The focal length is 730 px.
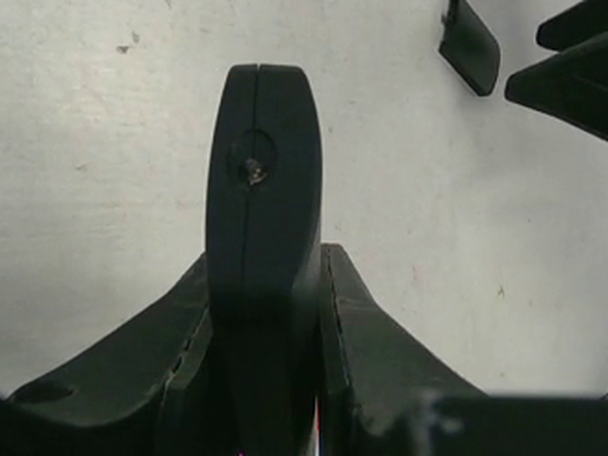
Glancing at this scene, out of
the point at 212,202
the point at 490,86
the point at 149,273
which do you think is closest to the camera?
the point at 212,202

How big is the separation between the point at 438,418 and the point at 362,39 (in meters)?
0.31

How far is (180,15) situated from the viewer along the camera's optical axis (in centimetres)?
24.1

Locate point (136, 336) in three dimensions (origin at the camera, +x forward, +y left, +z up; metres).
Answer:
(0.095, 0.022, -0.014)

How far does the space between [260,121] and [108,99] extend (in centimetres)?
14.6

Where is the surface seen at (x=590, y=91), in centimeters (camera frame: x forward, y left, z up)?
(33.8, -13.5, 6.4)

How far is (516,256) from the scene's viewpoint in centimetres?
46.0

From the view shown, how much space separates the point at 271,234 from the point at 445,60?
32.6 cm

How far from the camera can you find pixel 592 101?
0.34 metres

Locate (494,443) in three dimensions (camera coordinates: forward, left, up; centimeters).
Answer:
(3.3, -0.8, -1.0)

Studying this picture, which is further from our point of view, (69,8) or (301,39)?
(301,39)

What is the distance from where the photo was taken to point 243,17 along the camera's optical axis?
0.27 meters

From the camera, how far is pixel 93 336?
22.0 centimetres

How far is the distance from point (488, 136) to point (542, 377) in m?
0.18

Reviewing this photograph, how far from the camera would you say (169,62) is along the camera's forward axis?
9.39 inches

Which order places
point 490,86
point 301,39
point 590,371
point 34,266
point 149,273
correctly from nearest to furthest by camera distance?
point 34,266
point 149,273
point 301,39
point 490,86
point 590,371

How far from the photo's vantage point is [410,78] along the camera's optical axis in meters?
0.36

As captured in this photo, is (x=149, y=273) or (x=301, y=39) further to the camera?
(x=301, y=39)

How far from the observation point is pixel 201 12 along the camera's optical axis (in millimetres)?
249

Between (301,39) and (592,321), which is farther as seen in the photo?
(592,321)

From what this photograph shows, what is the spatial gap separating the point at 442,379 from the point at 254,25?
21.3cm

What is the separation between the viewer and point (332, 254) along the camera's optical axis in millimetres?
135

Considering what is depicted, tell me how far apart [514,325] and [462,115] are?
0.464 feet
